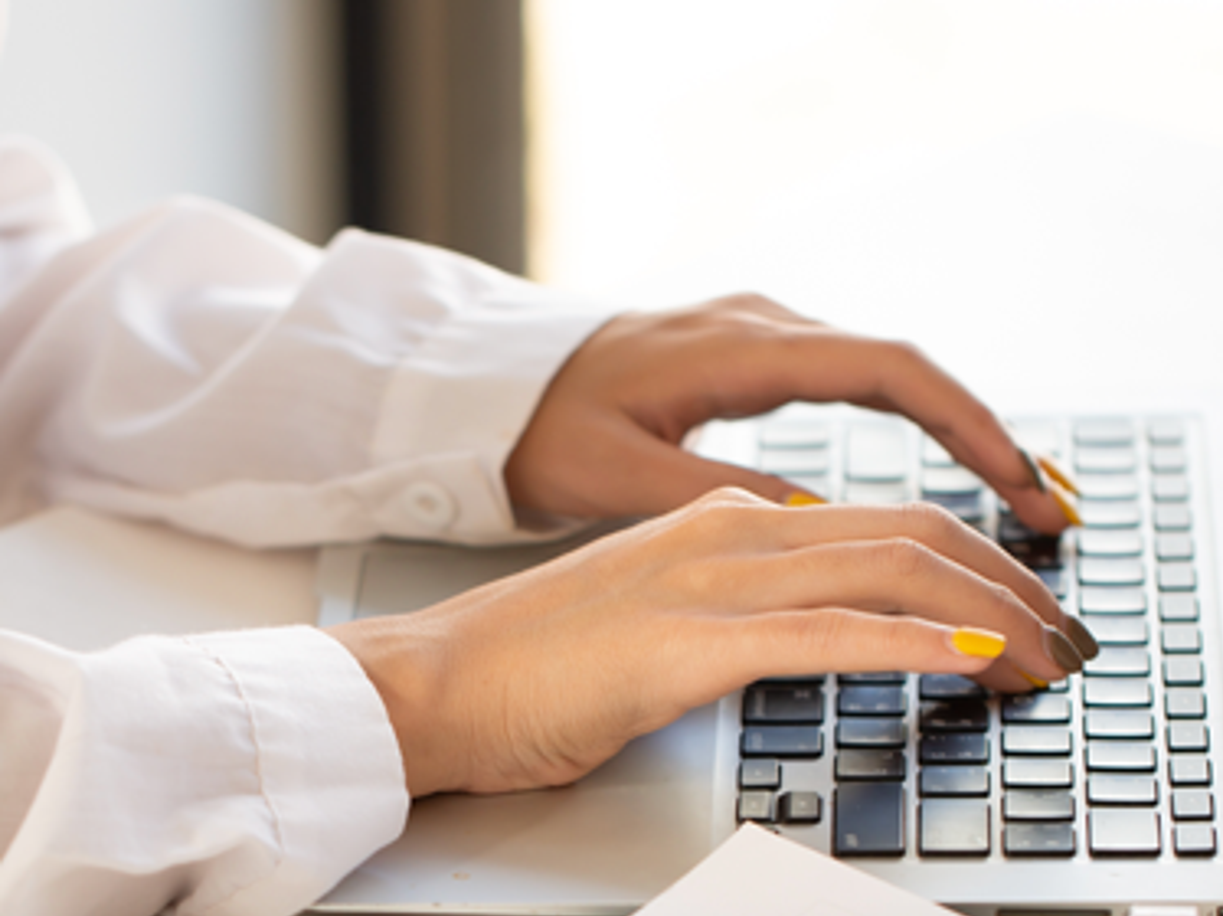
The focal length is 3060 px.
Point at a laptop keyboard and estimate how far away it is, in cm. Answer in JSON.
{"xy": [976, 737], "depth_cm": 71.0}
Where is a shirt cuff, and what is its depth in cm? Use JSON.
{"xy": [305, 770], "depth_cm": 66.9}
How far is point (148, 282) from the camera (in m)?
0.89
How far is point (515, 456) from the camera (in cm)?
84.9
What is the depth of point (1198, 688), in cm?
73.3
